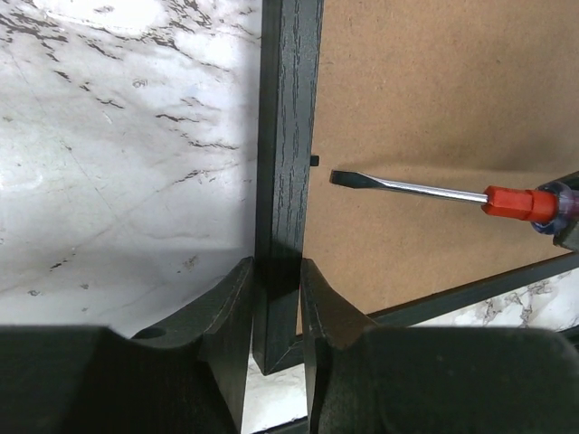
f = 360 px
Say the depth of pixel 434,149.
roughly 166 mm

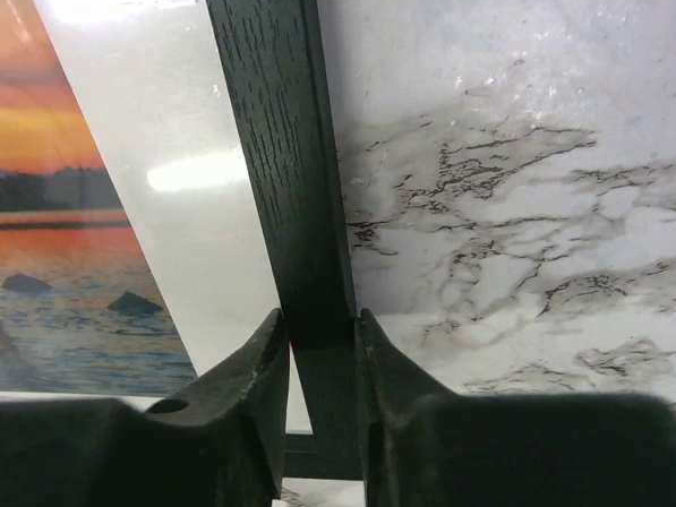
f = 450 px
Say the depth of pixel 602,83.
roughly 106 mm

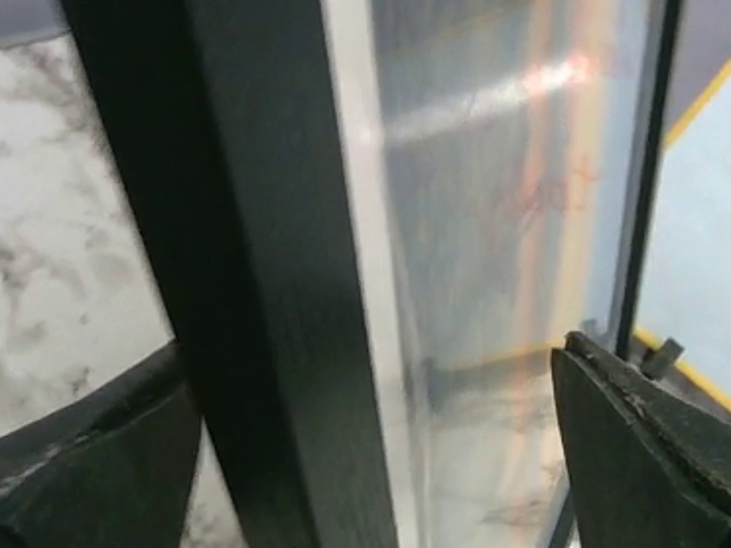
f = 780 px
Say the depth of pixel 292,336.
roughly 83 mm

